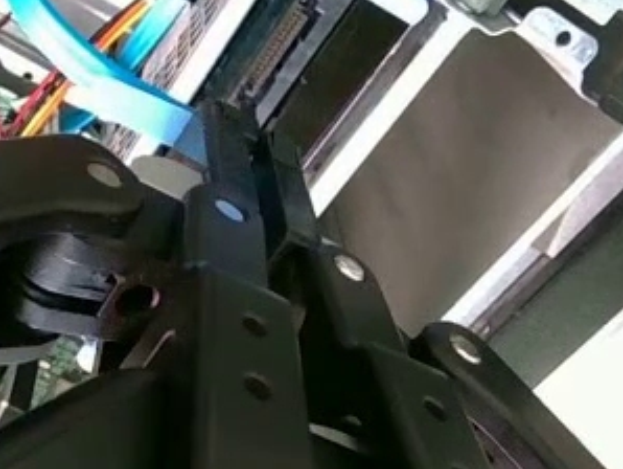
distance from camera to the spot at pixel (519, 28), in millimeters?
About 170 mm

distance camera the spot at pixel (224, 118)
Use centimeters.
About 15.7 cm

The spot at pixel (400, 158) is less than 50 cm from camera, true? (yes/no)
Yes

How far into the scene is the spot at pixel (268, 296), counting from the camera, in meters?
About 0.100 m

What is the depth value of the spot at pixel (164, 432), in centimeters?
About 8.1 cm

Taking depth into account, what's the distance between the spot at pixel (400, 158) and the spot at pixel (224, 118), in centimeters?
About 15.8 cm

